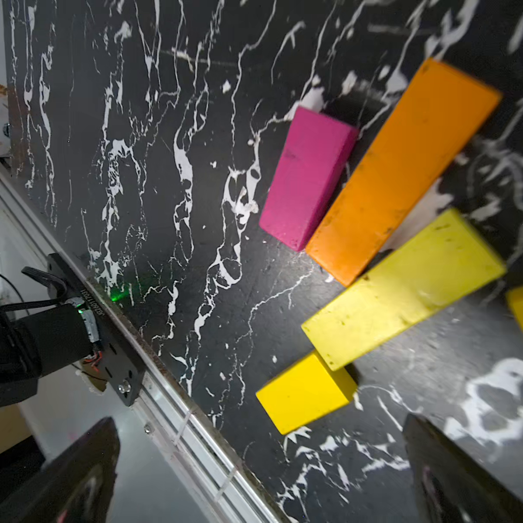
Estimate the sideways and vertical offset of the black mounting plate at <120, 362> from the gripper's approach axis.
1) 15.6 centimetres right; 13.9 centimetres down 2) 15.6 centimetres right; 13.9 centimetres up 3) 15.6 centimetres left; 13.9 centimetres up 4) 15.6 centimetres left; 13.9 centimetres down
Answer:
4
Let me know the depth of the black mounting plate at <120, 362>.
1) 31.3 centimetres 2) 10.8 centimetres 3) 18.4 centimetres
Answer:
1
